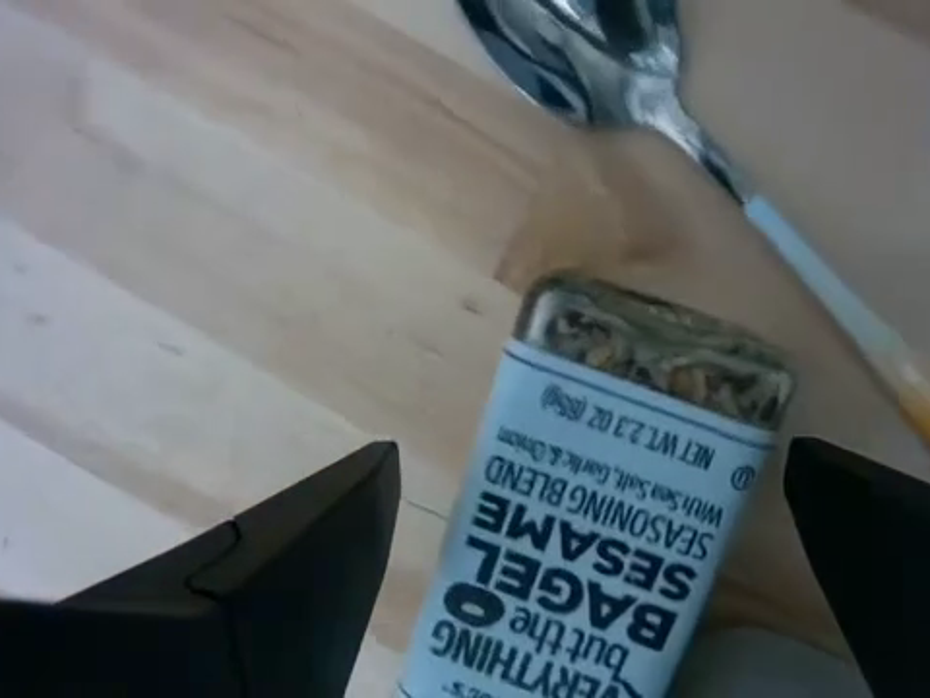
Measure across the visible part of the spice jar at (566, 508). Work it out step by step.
Actual size ≈ 4.0 cm
Edge pixels: (468, 477), (722, 558)
Size in the image = √((722 - 468)² + (558 - 477)²) = 267 px
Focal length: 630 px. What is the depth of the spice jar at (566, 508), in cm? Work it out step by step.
Distance from the camera = focal length · actual size / size in the image = 630 · 4.0 / 267 = 9.4 cm
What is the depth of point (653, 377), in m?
0.091
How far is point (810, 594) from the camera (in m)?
0.136
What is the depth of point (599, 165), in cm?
12.6
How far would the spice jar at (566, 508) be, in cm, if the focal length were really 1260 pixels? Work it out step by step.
Distance from the camera = focal length · actual size / size in the image = 1260 · 4.0 / 267 = 18.9 cm
